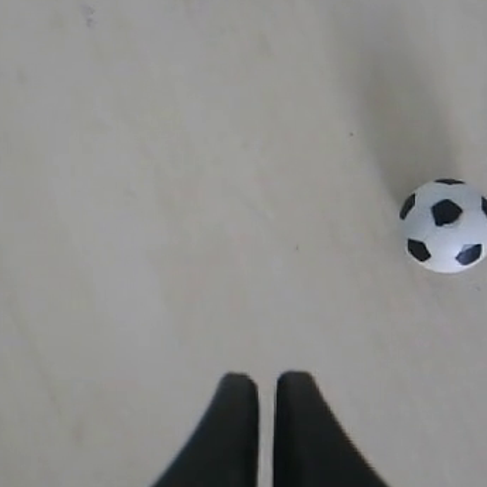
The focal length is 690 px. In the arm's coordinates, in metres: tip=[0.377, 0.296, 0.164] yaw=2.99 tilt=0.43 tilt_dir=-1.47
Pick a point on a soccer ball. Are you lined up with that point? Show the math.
Soccer ball: at (448, 218)
Going straight down, the gripper lands at: (305, 340)
Offset right in the image ≈ 0.050 m
Offset up in the image ≈ 0.047 m
Image right, in the arm's axes = (cos(yaw), sin(yaw)) = (cos(2.99), sin(2.99)) = (-0.989, 0.151)
Image up, in the arm's axes = (-sin(yaw), cos(yaw)) = (-0.151, -0.989)
Move = offset right × image right + offset up × image up = 0.050 × (-0.989, 0.151) + 0.047 × (-0.151, -0.989) = (-0.057, -0.039) m
New position = tip + move = (0.377, 0.296) + (-0.057, -0.039) = (0.320, 0.257) m
Distance to move = √((-0.057)² + (-0.039)²) = 0.069 m
Lined up (within 0.02 m)? 0.069 ≥ 0.02, so no
